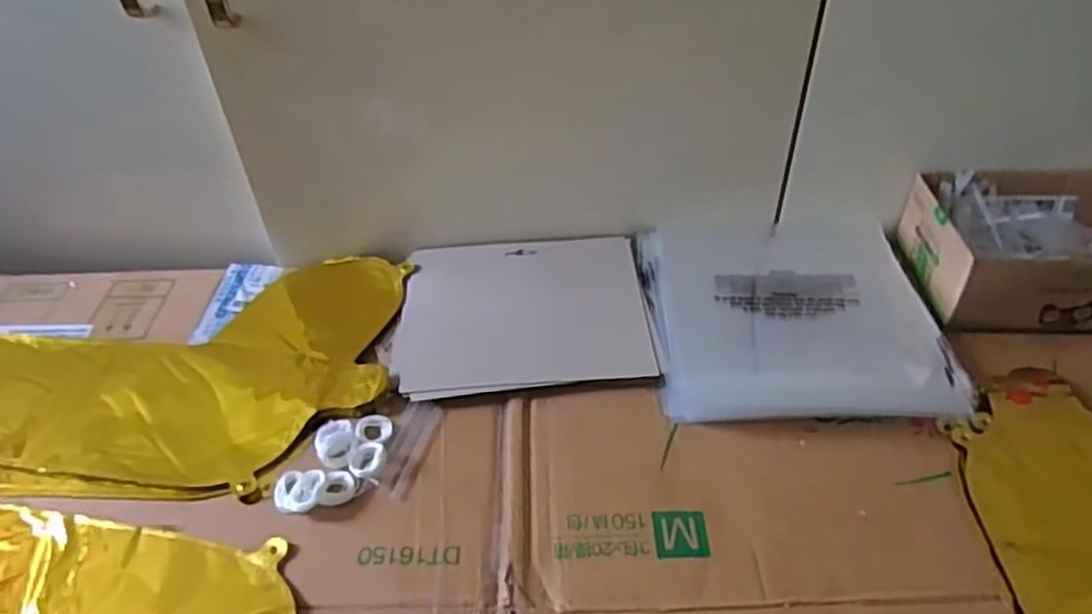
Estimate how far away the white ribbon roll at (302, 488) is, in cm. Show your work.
Endpoints: (276, 507), (323, 471)
True size ≈ 3.9 cm
Apparent size = √((323 − 276)² + (507 − 471)²) = 59 px
Focal length ≈ 770 px
Distance from the camera = focal length × true size / apparent size = 770 × 3.9 / 59 = 50.9 cm
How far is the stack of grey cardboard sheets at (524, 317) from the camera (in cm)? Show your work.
Endpoints: (393, 342), (648, 316)
True size ≈ 21.2 cm
Apparent size = √((648 − 393)² + (342 − 316)²) = 256 px
Distance from the camera = focal length × true size / apparent size = 770 × 21.2 / 256 = 63.8 cm
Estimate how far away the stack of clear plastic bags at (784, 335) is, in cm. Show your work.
Endpoints: (657, 348), (947, 339)
True size ≈ 23.3 cm
Apparent size = √((947 − 657)² + (348 − 339)²) = 290 px
Distance from the camera = focal length × true size / apparent size = 770 × 23.3 / 290 = 61.9 cm
